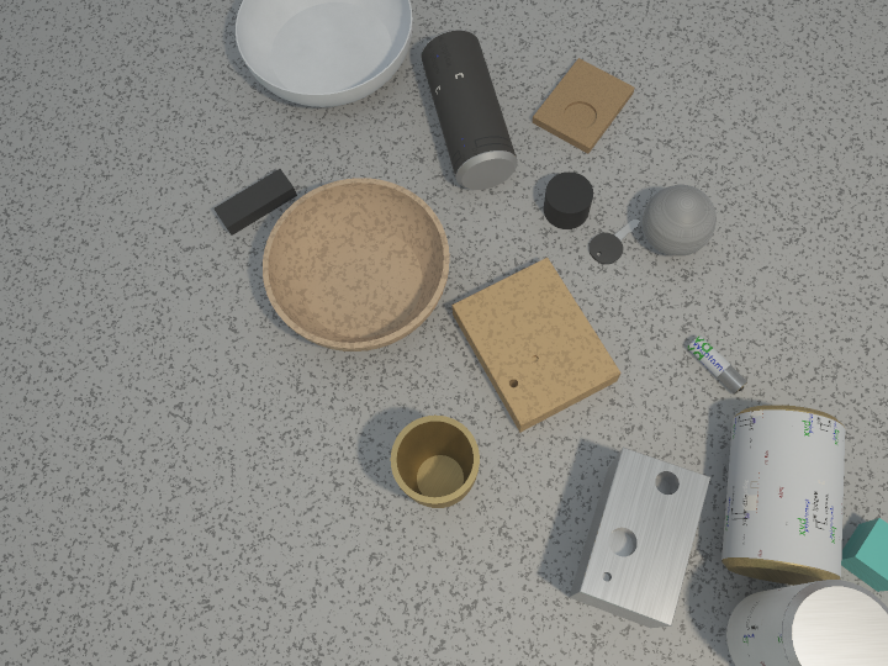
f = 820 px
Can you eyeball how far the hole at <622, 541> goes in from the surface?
about 16 millimeters
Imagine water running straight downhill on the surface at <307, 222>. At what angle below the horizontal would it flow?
about 65°
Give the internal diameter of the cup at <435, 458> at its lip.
about 52 millimeters
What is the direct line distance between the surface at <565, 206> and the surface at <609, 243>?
about 50 millimeters
